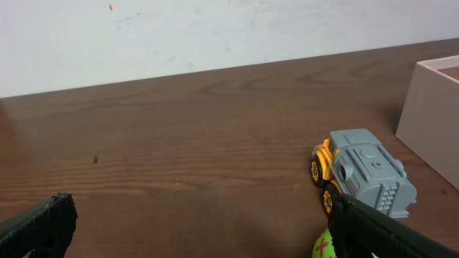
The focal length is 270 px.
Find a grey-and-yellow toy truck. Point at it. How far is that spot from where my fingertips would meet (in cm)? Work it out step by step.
Where the fingertips would meet: at (195, 208), depth ~ 9.5 cm
Grey-and-yellow toy truck: at (356, 169), depth ~ 22.6 cm
Ahead = object depth - fingertip depth = 22.6 - 9.5 = 13.1 cm
Right of the fingertips ~ 13.5 cm
Down from the fingertips ~ 1.5 cm
Straight-line distance = sqrt(ahead**2 + right**2 + down**2) = sqrt(13.1**2 + 13.5**2 + 1.5**2) = 18.9 cm
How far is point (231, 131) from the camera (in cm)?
40.6
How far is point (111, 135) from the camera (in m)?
0.45
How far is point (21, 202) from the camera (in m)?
0.34
